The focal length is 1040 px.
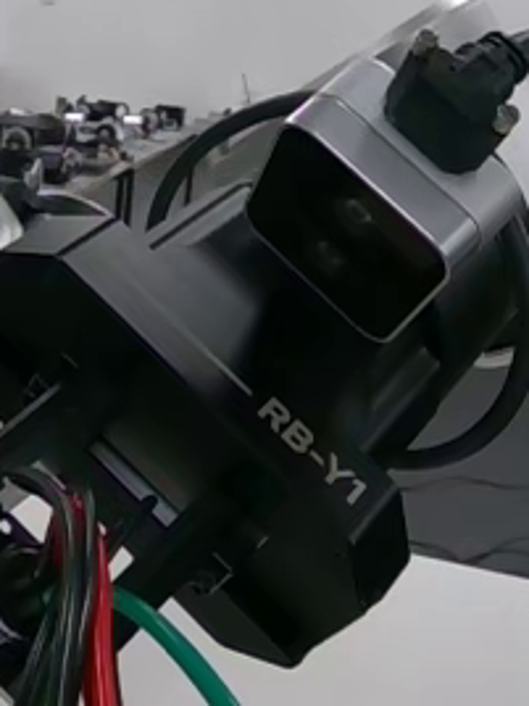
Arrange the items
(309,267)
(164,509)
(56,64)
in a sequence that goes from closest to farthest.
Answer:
(309,267) → (164,509) → (56,64)

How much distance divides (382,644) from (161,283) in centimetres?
82.5

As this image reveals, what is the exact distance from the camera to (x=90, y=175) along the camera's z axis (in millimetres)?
3384

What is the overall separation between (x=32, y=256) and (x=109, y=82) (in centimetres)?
470.4

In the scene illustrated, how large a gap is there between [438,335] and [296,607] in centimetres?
7.6

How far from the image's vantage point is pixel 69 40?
4.677 m

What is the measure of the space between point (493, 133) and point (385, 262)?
30 mm

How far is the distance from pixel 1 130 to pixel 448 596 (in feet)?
8.671

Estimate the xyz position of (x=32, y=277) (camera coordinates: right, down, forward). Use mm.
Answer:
(-53, -17, 234)

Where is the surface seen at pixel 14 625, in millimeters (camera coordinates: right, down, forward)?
(-50, 55, 203)

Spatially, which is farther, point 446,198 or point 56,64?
point 56,64

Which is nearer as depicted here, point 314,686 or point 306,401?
point 306,401

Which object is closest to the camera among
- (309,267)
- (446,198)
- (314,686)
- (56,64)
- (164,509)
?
(446,198)

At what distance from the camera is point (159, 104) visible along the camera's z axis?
473.3 cm

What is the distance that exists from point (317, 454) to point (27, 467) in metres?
0.063

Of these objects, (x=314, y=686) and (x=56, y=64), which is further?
(x=56, y=64)

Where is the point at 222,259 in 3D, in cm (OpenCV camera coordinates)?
(-1.0, -2.2, 24.3)

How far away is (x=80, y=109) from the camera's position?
4.503 m

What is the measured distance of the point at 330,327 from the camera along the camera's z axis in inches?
9.60

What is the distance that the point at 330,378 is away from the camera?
23.7 cm

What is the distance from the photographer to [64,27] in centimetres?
466.5

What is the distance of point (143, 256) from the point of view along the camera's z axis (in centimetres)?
23.4

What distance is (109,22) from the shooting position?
182.63 inches
